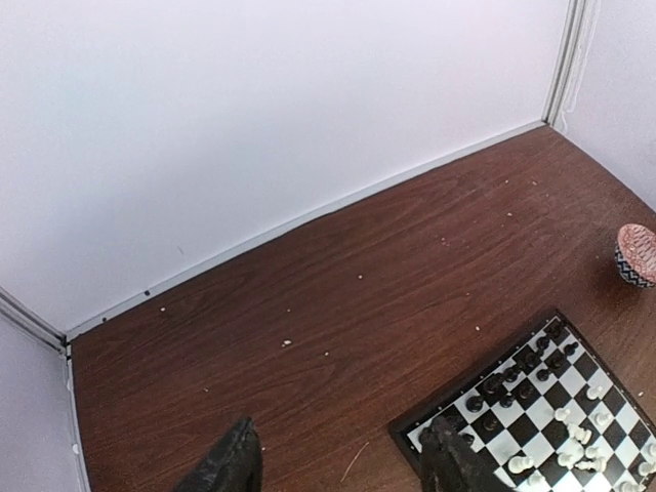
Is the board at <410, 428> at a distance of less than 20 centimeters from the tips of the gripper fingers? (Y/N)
N
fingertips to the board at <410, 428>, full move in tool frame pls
right: 7.8 centimeters, down: 23.1 centimeters and forward: 17.5 centimeters
